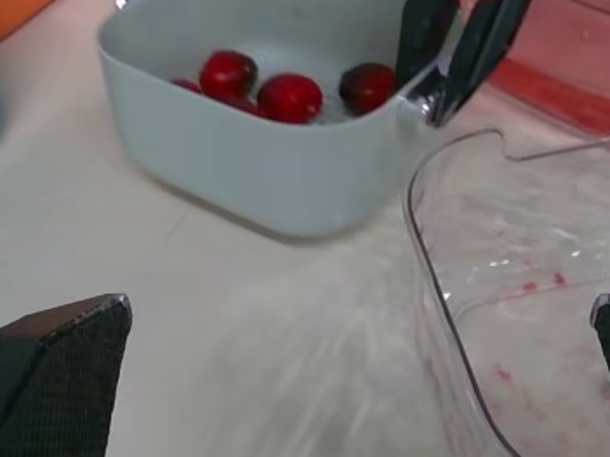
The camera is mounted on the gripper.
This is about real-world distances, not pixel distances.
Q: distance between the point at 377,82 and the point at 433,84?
Approx. 78 millimeters
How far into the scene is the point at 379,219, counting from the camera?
Approx. 329 millimeters
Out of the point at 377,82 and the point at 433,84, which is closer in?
The point at 433,84
